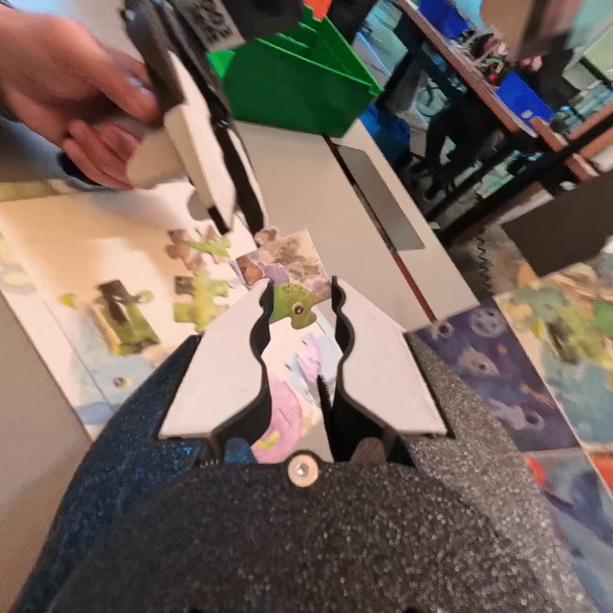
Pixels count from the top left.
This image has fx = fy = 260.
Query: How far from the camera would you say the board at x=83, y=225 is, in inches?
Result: 8.5 in
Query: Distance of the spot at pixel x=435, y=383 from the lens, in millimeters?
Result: 74 mm
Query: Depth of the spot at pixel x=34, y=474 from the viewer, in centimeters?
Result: 14.4 cm
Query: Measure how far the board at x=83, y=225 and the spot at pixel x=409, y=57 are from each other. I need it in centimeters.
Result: 254.0 cm
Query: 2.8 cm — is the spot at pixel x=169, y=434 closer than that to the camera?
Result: No
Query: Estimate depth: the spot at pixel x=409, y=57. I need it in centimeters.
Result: 184.4 cm
